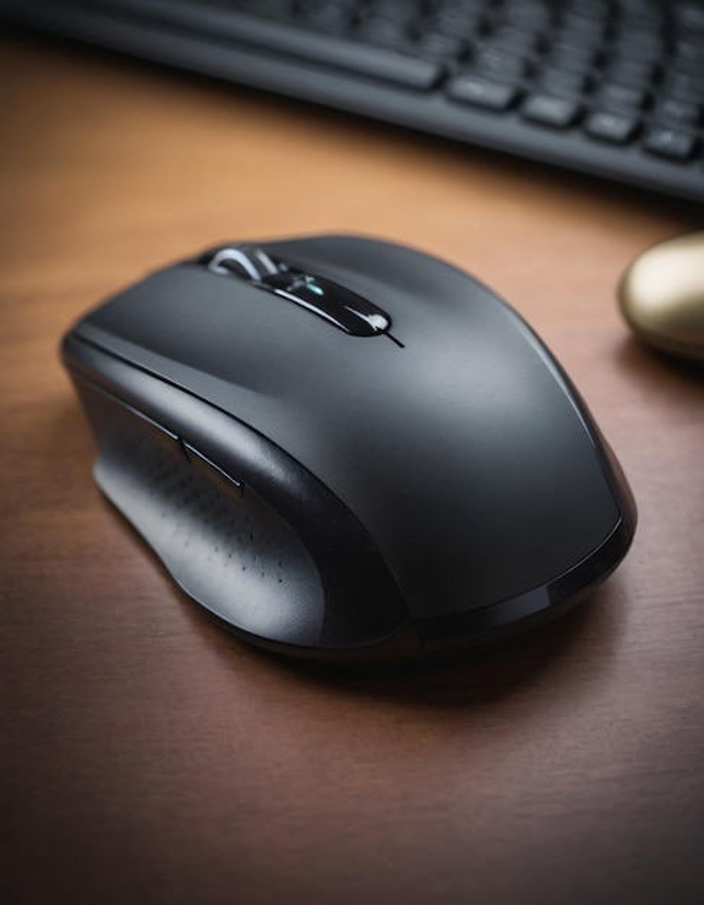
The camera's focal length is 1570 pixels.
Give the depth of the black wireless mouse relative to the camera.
Estimated at 25.0 cm.
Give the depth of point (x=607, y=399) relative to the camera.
Estimated at 30.9 cm.
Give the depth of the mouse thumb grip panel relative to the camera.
Estimated at 26.3 cm.
